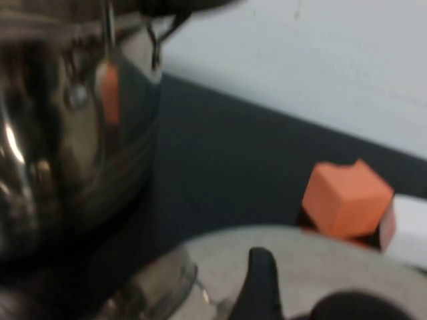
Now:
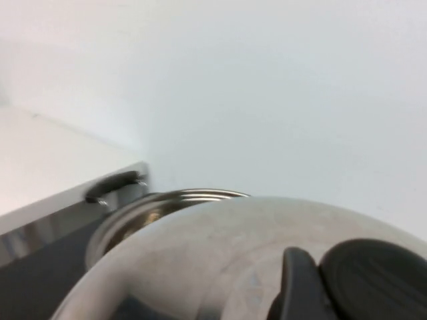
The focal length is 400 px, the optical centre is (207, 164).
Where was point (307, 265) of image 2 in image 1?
on the gripper
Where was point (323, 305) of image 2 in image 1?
on the gripper
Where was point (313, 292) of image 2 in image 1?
on the gripper
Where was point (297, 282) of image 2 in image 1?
on the gripper
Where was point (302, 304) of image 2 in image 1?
on the gripper
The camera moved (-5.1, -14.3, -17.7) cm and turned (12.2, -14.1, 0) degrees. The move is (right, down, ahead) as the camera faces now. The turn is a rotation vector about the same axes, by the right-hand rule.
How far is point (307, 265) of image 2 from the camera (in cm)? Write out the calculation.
Match in image 1: it moves with the camera, so can't triangulate
Depth by eye: about 10.2 cm
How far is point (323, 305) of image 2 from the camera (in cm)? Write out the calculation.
Match in image 1: it moves with the camera, so can't triangulate
Depth by eye: about 8.4 cm
